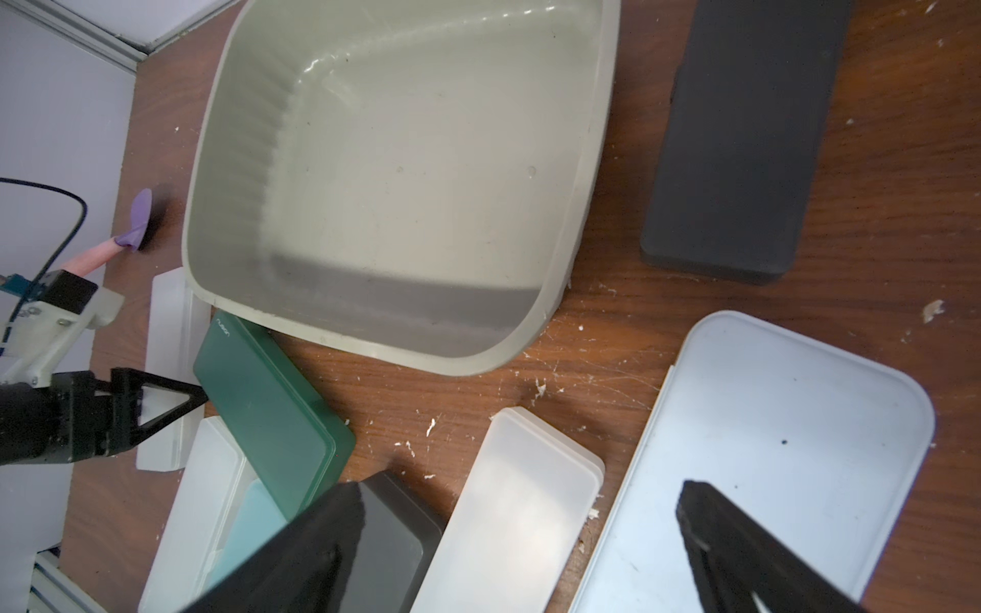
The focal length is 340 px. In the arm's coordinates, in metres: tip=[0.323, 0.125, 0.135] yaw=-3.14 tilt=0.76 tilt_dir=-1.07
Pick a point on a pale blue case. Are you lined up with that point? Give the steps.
Pale blue case: at (769, 451)
Going straight down, the gripper lands at: (588, 437)
Offset right in the image: about 0.081 m
Offset up in the image: about 0.004 m
Image right, in the arm's axes = (cos(yaw), sin(yaw)) = (cos(-3.14), sin(-3.14)) = (-1.000, -0.002)
Image up, in the arm's axes = (-sin(yaw), cos(yaw)) = (0.002, -1.000)
Move = offset right * image right + offset up * image up = 0.081 * (-1.000, -0.002) + 0.004 * (0.002, -1.000) = (-0.081, -0.004) m
Target = tip + move = (0.323, 0.125) + (-0.081, -0.004) = (0.242, 0.121) m
Distance to move = sqrt((-0.081)^2 + (-0.004)^2) = 0.081 m
Lined up (within 0.02 m)? 0.081 >= 0.02, so no
